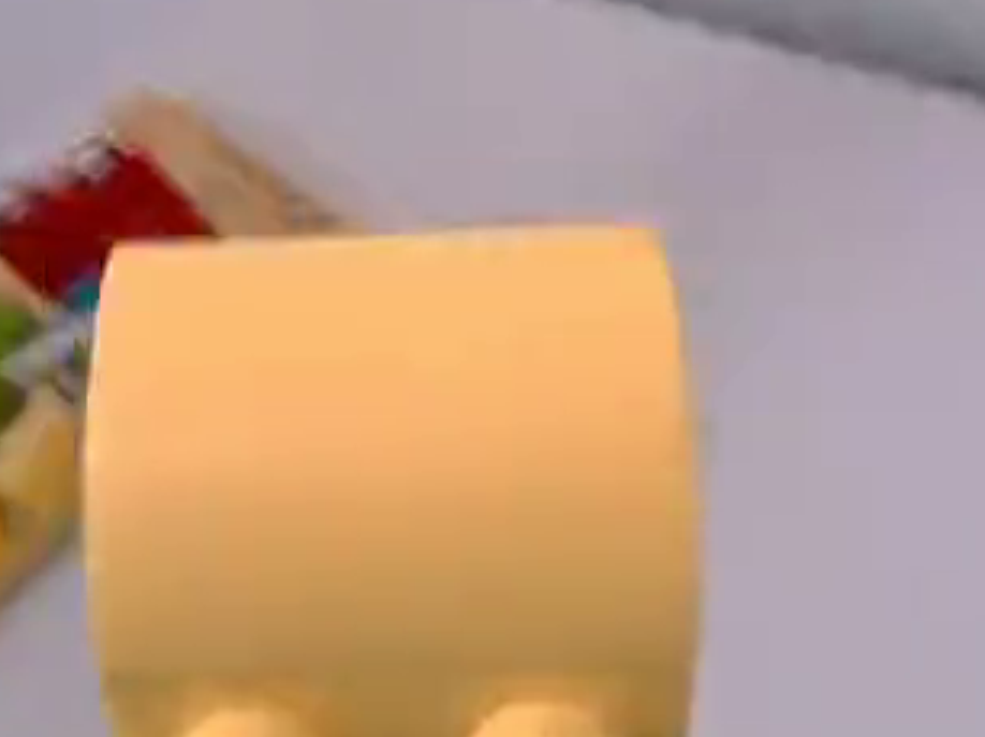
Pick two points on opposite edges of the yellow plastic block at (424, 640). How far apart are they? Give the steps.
Physical size ≈ 3.0 cm
Endpoints: (97, 653), (692, 631)
Apparent size = √((692 − 97)² + (653 − 631)²) = 595 px
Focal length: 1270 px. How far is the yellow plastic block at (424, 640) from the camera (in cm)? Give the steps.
Depth = focal length × physical size / apparent size = 1270 × 3.0 / 595 = 6.4 cm
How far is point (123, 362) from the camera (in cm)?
6.8
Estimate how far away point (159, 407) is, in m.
0.066
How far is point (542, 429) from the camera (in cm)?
6.6
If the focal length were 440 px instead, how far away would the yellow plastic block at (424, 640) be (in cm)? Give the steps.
Depth = focal length × physical size / apparent size = 440 × 3.0 / 595 = 2.2 cm
